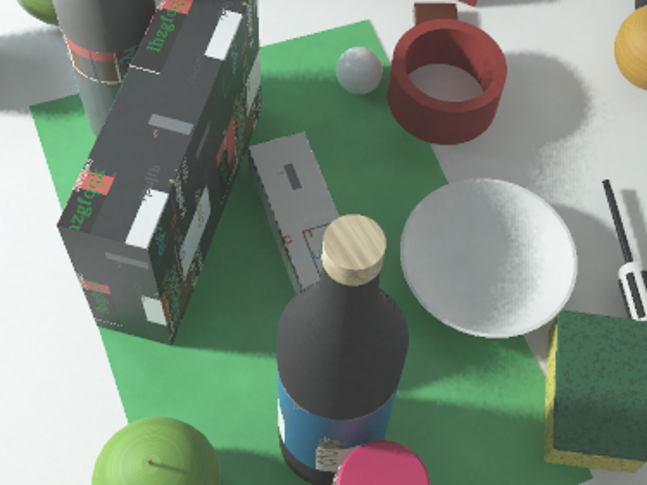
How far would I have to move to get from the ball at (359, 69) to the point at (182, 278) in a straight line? Close to 24.2 cm.
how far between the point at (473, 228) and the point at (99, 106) That's roughly 31.0 cm.
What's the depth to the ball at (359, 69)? Around 87.7 cm.
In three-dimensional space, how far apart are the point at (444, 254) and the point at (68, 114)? approx 33.3 cm
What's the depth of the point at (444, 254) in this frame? Roughly 83.3 cm from the viewpoint.
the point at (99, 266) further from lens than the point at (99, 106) No
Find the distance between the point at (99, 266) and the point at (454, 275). That's roughly 28.0 cm.
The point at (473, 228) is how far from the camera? I'd estimate 84.4 cm.
